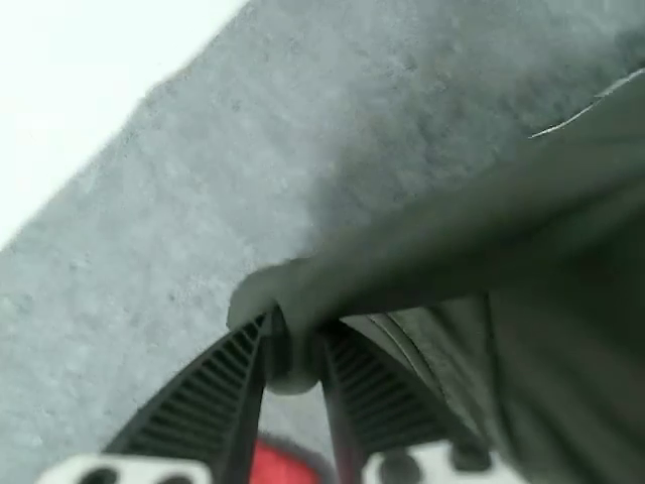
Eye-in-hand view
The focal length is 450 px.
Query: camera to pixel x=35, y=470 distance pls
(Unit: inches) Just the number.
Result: 13.3
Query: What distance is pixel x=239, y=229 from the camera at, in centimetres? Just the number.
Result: 28.2
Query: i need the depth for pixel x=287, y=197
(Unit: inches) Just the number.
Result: 10.6
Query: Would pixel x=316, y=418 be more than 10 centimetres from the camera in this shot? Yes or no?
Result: yes
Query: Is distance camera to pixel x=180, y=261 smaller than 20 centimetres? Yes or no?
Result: no
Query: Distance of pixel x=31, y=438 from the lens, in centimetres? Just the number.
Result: 34.2
